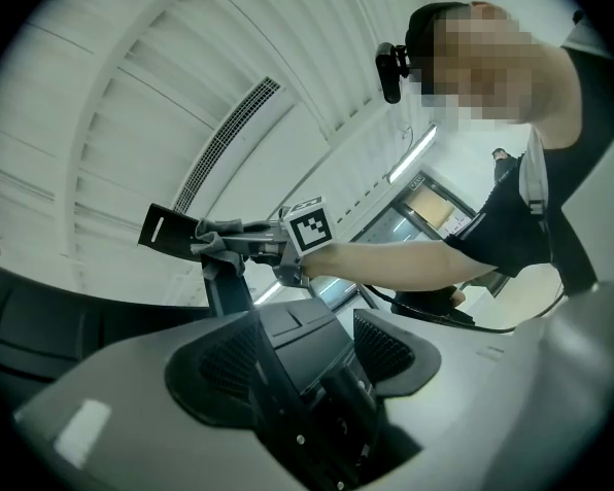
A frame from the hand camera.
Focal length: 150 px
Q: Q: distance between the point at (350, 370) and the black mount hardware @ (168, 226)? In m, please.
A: 0.40 m.
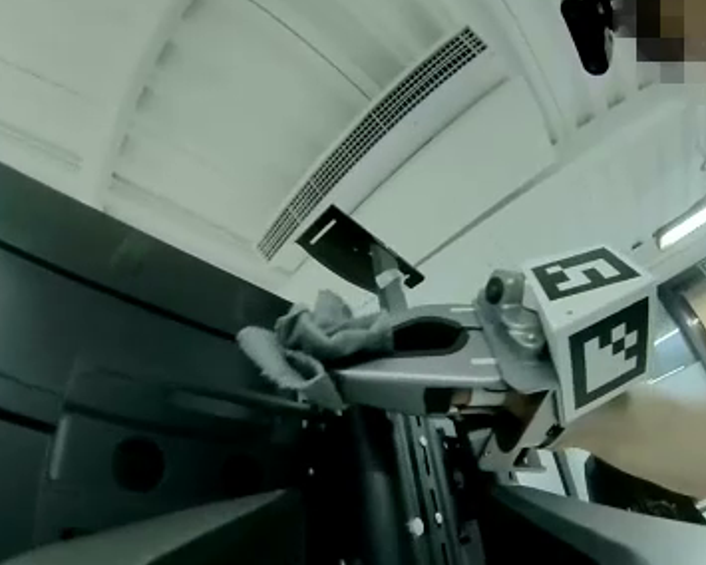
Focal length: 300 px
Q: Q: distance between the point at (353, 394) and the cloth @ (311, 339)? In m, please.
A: 0.04 m.
